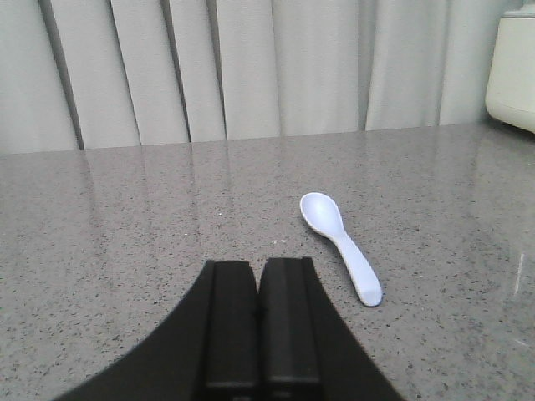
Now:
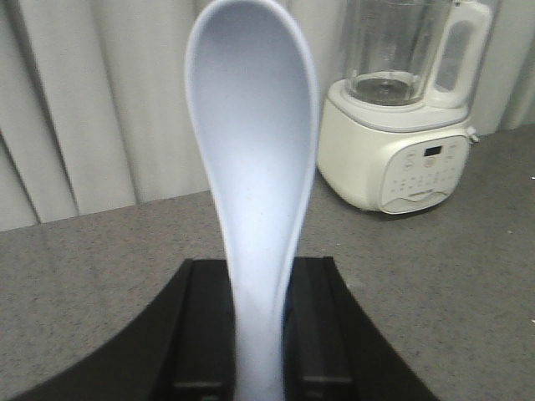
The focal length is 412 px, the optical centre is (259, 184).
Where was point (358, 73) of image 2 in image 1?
out of view
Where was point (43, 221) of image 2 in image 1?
[192, 141]
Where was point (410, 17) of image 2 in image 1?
out of view
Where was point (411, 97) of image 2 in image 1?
out of view
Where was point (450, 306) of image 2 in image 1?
out of view
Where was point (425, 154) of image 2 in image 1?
out of view
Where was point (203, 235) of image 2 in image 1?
[352, 155]
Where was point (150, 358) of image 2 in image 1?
on the gripper
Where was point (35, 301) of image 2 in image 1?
[181, 181]
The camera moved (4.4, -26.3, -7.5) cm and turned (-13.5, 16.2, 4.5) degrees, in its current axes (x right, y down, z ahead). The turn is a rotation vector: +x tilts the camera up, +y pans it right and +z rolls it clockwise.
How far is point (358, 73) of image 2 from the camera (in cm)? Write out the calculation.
In image 1: out of view, so can't triangulate
Depth by eye ≈ 63.4 cm
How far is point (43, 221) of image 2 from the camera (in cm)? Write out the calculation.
In image 1: (192, 141)
Lens distortion: small
Corrected for the turn = (192, 141) rotated by (13.5, -16.2, -4.5) degrees = (47, 40)
Disparity in y = 40 - 221 = -181 px
Pixels from centre = 40 - 184 = -144 px
Depth = (focal length × move down - pixels from centre × move ahead) / disparity = (412 × (-26.3) - (-144) × (-7.5)) / (-181) = (-10835.6 - 1080) / (-181) = -11915.6 / (-181) = 65.8 cm
